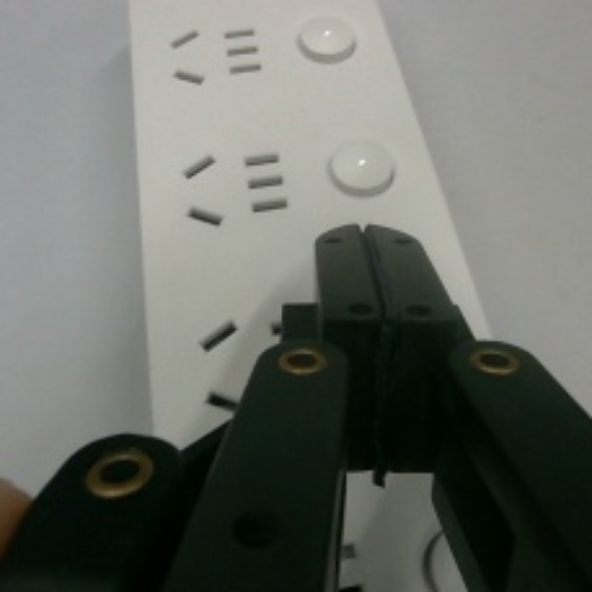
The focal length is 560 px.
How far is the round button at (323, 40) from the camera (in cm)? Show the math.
Actual size ≈ 1.4 cm
Endpoints: (301, 40), (355, 40)
Apparent size = 355 − 301 = 54 px
Distance from the camera = focal length × actual size ÷ apparent size = 560 × 1.4 ÷ 54 = 14.5 cm
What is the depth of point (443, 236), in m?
0.123
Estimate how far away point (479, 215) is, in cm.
16.1
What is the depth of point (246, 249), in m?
0.121
